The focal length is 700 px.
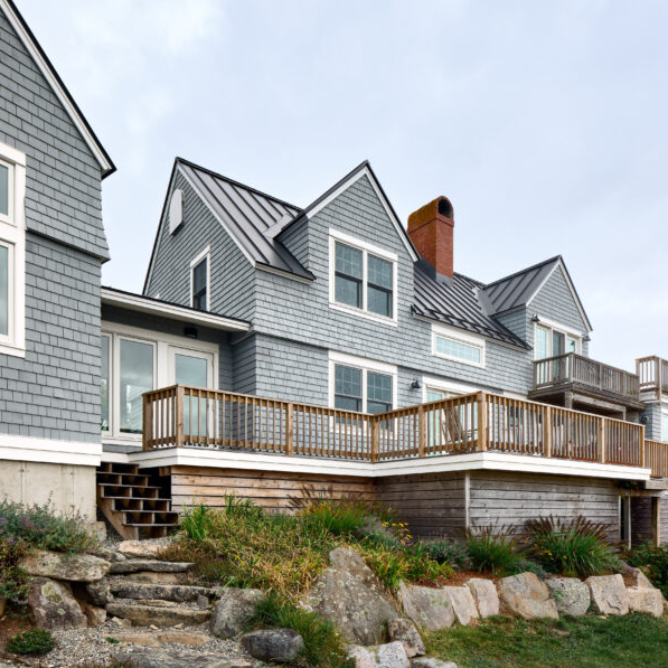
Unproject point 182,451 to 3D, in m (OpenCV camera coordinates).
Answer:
(-2.38, 1.85, 10.96)

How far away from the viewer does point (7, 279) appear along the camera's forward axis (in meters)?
9.62

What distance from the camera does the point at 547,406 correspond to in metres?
13.0

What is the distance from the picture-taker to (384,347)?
53.4ft

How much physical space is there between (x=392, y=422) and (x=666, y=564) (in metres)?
5.97

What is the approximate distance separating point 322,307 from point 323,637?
8.66 meters

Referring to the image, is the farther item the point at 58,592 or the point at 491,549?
the point at 491,549

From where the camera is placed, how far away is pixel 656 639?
10.4 m

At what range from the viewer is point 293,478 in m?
12.7

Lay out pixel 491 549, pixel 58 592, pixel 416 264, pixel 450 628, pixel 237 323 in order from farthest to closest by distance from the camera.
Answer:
pixel 416 264 → pixel 237 323 → pixel 491 549 → pixel 450 628 → pixel 58 592

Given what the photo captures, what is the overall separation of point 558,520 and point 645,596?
1.89 meters

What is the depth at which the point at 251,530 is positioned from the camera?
381 inches

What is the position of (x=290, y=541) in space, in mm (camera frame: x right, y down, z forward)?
(-589, 2795, 9414)

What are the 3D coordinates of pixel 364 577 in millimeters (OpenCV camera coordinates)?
(384, 3102, 8870)

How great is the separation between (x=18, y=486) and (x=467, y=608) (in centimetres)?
634

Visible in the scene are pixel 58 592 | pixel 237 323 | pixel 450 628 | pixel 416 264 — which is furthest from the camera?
pixel 416 264

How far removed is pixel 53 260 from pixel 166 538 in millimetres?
4348

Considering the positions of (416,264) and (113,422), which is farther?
(416,264)

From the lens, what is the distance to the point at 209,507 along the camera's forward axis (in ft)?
35.8

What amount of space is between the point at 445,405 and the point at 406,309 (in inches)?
194

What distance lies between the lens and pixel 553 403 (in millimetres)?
20314

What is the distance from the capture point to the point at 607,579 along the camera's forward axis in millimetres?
11683
